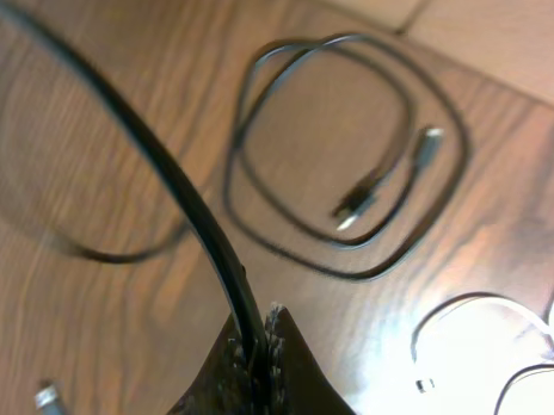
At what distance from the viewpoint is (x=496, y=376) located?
288mm

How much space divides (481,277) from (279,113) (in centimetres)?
18.5

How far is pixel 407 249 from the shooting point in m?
0.285

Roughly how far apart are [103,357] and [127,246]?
0.316 ft

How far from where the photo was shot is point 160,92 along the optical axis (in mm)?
287

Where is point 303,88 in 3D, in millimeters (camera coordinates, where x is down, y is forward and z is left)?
(-85, 280, -19)

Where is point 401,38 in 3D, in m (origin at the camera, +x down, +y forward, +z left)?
(-0.117, 0.273, -0.086)

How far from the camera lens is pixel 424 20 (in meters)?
0.242

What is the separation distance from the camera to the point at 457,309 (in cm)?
28.6

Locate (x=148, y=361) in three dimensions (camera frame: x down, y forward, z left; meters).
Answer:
(0.125, 0.306, 0.104)

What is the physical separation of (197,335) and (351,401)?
0.419 feet

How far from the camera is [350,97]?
0.278 meters

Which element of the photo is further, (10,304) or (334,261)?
(10,304)

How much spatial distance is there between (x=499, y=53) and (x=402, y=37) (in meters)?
0.063

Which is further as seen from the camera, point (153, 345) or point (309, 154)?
point (153, 345)

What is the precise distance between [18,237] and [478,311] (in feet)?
1.184

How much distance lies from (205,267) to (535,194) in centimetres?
23.9

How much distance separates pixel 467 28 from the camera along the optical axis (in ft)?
0.746

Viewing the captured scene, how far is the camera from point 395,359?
11.49 inches

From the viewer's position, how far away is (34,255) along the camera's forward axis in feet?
1.000
